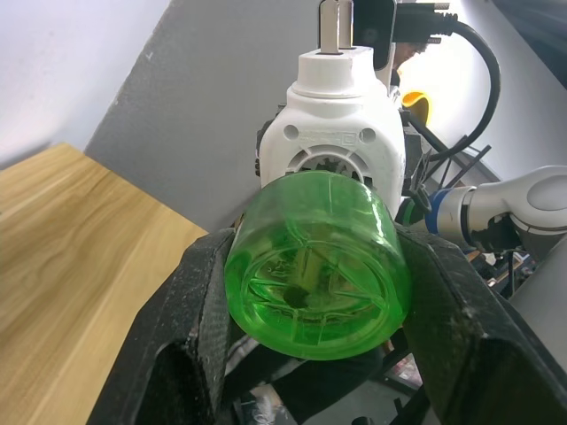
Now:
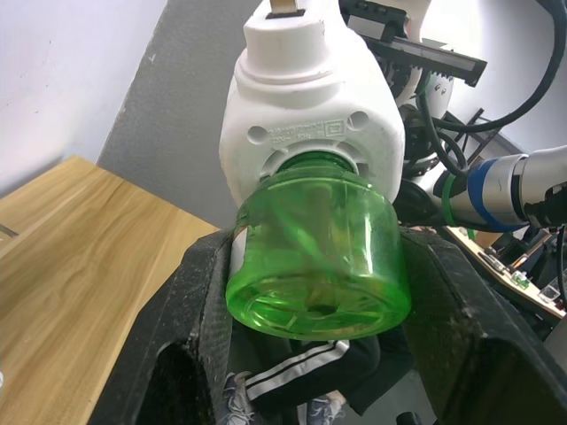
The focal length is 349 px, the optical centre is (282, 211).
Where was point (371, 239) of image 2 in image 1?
moved
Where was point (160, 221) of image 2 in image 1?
[142, 214]
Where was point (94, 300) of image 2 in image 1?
[70, 282]
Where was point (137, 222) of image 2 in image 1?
[119, 213]
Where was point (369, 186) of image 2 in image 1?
moved
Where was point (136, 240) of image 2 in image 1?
[117, 229]
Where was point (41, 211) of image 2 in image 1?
[25, 193]
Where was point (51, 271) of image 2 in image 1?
[31, 251]
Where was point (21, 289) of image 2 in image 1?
[0, 265]
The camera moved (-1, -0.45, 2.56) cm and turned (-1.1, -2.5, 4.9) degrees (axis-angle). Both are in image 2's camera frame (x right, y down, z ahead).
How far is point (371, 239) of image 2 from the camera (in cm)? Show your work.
Same point in image 1: it moved, so can't triangulate
Depth by eye ≈ 7.6 cm
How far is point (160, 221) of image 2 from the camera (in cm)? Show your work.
Same point in image 1: (142, 214)
Lens distortion: small
Without the rotation = (142, 214) rotated by (1.1, 2.5, -4.9) degrees = (160, 218)
Disparity in y = 218 − 221 = -3 px, too small to triangulate
Depth by eye ≈ 54.6 cm
